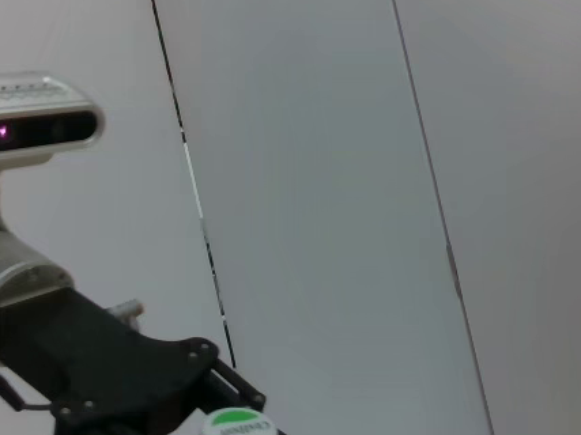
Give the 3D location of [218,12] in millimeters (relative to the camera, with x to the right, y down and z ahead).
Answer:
(-81, -231, 939)

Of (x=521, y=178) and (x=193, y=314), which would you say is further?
(x=193, y=314)

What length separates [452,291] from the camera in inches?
28.39

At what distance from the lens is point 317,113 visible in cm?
82.9

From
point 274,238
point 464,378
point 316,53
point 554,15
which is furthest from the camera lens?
point 274,238

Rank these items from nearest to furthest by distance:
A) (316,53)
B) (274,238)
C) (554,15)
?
1. (554,15)
2. (316,53)
3. (274,238)

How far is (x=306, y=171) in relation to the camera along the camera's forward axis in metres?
0.859

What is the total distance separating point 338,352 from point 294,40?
32.8 cm

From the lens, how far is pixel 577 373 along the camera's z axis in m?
0.630

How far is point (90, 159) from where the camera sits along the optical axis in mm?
974

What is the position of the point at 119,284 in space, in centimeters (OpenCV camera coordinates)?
(-19.8, 7.8, 97.4)

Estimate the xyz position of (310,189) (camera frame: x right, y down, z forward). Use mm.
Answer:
(21, -29, 860)

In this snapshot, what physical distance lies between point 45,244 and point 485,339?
1.642 ft

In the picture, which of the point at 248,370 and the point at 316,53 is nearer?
the point at 316,53

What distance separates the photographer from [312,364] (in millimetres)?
910

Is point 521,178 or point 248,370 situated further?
point 248,370

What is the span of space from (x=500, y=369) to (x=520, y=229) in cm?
12.7

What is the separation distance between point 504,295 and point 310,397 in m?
0.322

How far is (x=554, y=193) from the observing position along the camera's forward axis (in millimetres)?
620

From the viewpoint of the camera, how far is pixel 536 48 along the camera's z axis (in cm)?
61.2

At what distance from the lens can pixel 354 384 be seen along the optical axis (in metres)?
0.855

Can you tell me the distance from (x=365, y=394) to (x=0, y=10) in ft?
1.901

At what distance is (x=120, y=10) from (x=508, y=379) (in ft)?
2.110
